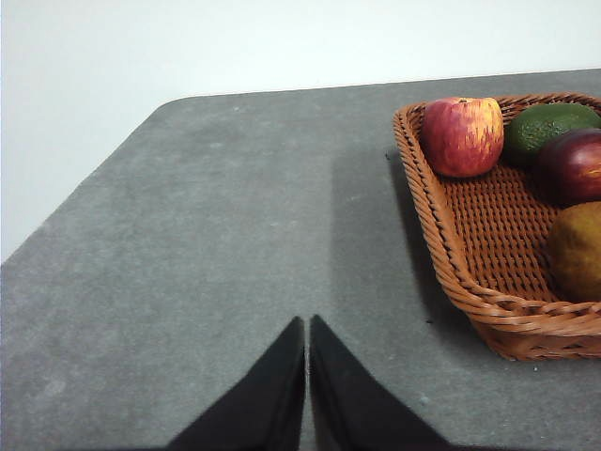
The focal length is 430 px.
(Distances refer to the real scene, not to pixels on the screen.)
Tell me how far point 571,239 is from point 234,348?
0.212 m

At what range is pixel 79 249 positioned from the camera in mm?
367

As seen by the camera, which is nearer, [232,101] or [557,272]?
[557,272]

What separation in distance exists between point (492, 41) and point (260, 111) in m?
0.371

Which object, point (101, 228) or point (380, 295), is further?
point (101, 228)

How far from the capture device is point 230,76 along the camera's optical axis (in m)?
0.692

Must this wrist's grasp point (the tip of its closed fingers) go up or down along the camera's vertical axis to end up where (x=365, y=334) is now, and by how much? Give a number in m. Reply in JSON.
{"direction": "down", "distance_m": 0.038}

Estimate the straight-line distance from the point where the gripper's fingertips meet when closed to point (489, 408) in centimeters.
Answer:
14.9

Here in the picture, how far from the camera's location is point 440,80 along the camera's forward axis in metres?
0.685

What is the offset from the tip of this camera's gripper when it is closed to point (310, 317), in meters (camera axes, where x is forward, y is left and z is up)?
(0.159, -0.001, -0.031)

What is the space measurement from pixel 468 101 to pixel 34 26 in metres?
0.660

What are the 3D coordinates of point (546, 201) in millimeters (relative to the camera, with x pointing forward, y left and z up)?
(351, -195, 20)

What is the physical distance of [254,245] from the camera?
1.155 ft

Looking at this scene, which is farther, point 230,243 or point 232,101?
point 232,101

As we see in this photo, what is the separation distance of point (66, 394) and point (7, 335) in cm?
7.9

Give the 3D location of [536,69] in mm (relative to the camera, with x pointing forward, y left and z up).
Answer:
(680, -363, 249)

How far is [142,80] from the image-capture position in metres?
0.699

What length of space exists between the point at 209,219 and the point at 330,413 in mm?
324

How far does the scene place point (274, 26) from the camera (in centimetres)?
65.0

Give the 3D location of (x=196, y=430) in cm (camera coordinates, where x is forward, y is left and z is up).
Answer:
(7.1, 1.8, -3.4)

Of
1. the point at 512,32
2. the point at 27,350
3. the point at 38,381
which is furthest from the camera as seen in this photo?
the point at 512,32

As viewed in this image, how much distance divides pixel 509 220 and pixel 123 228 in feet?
1.083

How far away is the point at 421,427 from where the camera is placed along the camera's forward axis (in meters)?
0.072

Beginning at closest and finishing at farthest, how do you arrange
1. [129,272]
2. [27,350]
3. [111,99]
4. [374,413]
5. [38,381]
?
[374,413], [38,381], [27,350], [129,272], [111,99]

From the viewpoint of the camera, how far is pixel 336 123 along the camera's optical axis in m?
0.567

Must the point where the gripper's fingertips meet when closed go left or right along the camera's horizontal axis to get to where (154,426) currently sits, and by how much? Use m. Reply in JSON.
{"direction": "left", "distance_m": 0.082}

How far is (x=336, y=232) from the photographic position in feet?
1.180
